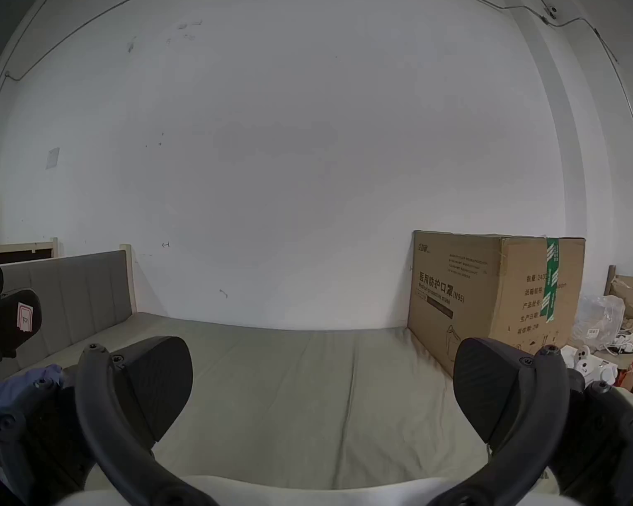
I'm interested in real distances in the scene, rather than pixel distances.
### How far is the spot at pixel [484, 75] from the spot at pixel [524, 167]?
65.7 centimetres

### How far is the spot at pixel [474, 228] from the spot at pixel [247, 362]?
125.3 centimetres

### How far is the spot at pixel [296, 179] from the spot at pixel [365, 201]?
33.6 centimetres

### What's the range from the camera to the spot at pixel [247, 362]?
79.3 centimetres

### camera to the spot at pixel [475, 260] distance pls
61.3 centimetres

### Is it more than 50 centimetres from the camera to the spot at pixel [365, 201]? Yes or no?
yes

